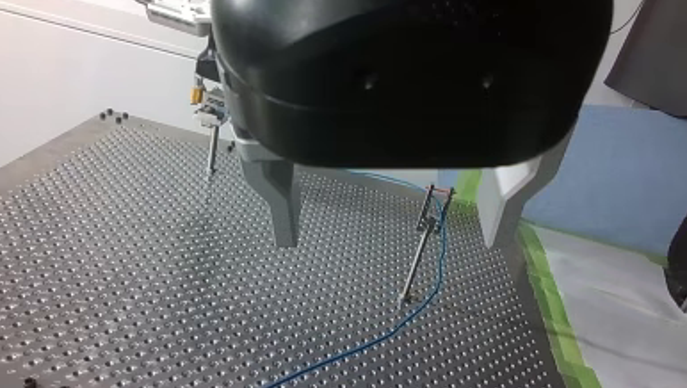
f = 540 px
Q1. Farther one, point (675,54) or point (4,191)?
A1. point (675,54)

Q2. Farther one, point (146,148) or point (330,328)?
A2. point (146,148)

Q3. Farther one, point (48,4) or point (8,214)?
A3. point (48,4)

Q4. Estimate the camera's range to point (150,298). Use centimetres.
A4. 59.9

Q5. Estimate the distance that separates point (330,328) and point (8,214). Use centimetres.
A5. 42.5

